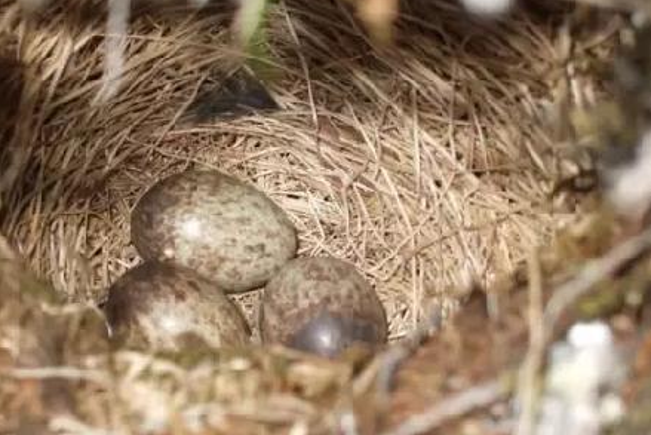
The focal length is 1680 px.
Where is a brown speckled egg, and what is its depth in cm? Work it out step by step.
Position in the image: (214, 229)
Edge pixels: (135, 207), (294, 251)
Size in the image = √((294 − 135)² + (251 − 207)²) = 165 px
Physical size ≈ 2.2 cm
Distance = focal length × physical size ÷ size in the image = 1680 × 2.2 ÷ 165 = 22.4 cm
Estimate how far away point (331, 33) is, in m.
0.221
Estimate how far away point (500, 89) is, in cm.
20.3
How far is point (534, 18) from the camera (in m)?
0.190
